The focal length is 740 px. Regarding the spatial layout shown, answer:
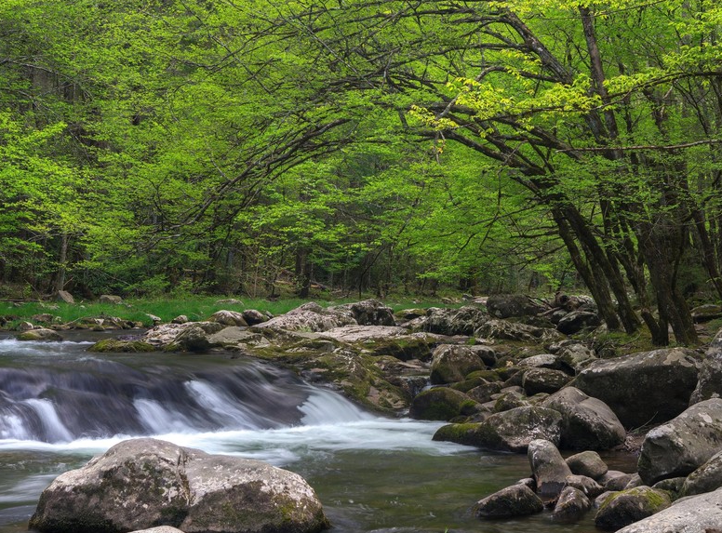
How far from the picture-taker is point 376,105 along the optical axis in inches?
478

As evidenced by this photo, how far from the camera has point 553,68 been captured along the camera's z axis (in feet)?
37.2

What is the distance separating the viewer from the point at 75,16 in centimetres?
2772

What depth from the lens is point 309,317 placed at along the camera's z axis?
19.7m

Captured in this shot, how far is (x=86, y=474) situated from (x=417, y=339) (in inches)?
470

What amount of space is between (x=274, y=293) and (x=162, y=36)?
20.9 metres

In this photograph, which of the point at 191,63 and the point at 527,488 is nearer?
the point at 527,488

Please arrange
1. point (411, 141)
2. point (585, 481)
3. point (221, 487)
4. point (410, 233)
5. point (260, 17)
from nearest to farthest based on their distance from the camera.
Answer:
point (221, 487) → point (585, 481) → point (260, 17) → point (411, 141) → point (410, 233)

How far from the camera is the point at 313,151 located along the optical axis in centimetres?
1296

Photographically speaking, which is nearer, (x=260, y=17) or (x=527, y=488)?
(x=527, y=488)

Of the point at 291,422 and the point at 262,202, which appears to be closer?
the point at 291,422

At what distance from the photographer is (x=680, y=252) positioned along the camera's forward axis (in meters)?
12.6

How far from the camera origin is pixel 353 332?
18.6 metres

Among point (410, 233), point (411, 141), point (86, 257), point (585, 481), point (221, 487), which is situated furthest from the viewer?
point (86, 257)

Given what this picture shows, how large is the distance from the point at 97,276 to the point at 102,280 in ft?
2.26

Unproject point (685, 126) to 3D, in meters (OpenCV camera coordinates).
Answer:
(5.69, -2.47, 13.16)

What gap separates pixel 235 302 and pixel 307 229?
3.49 meters

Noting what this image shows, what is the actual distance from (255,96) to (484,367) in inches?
269

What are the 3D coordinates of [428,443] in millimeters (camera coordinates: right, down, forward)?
(946, 2481, 10360)

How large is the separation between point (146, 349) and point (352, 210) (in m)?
18.2

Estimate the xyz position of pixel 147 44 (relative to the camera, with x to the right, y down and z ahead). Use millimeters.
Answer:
(-4940, -5142, 17110)

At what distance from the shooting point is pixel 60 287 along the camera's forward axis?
1052 inches

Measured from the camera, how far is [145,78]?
1970cm
